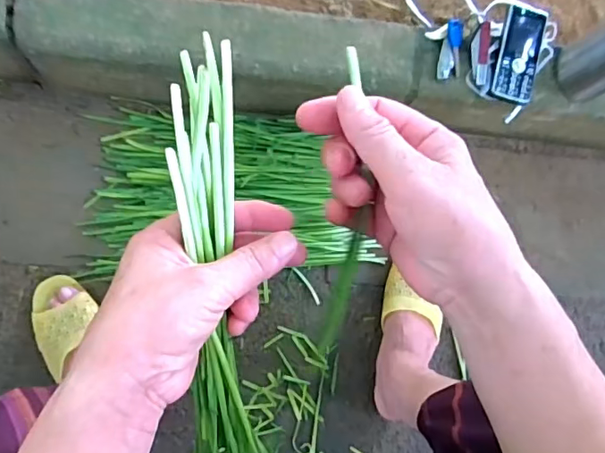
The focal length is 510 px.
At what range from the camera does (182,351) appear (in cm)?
24.7

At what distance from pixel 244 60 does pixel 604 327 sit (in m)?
0.71

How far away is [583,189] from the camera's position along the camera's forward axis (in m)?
0.86

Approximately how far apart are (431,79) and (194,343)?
0.58 m

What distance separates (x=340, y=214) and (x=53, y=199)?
1.931 ft

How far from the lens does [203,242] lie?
289mm

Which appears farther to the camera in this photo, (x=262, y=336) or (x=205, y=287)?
(x=262, y=336)

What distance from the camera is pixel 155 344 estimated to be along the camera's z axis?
0.782ft

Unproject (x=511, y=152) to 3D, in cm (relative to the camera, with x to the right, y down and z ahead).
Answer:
(35.2, -11.8, 88.1)

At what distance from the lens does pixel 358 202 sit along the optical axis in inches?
11.83

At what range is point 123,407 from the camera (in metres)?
0.23

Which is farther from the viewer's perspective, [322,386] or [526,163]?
[526,163]

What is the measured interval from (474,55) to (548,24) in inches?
4.70

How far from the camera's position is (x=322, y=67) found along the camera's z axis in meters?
0.70

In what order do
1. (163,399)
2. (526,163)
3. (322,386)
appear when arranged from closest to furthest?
1. (163,399)
2. (322,386)
3. (526,163)

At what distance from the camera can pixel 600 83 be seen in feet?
2.27

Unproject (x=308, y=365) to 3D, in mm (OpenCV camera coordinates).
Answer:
(10, 216, 758)

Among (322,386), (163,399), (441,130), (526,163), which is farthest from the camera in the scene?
(526,163)

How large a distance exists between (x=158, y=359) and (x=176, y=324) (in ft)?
0.06

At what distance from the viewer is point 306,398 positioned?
74.8 cm

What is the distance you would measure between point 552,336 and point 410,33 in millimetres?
554

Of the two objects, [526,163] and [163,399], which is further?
[526,163]

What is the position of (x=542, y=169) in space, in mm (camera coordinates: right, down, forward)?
(405, -90, 877)
